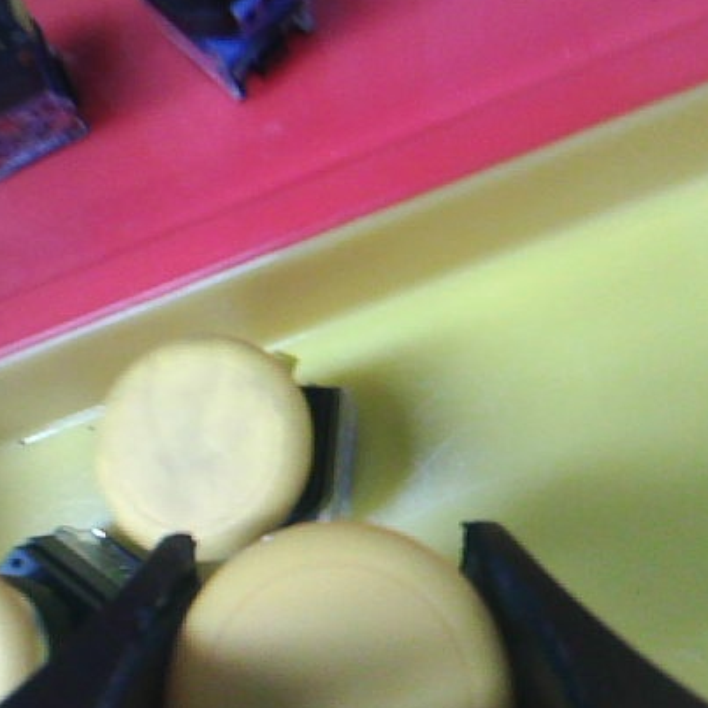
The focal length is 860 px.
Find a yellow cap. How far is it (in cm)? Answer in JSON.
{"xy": [339, 675], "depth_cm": 8.7}
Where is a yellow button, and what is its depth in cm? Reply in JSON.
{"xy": [202, 450], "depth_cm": 14.2}
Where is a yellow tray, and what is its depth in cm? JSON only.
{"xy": [614, 346], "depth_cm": 21.2}
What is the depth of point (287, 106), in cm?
23.7
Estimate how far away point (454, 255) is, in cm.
21.6
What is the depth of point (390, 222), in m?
0.197
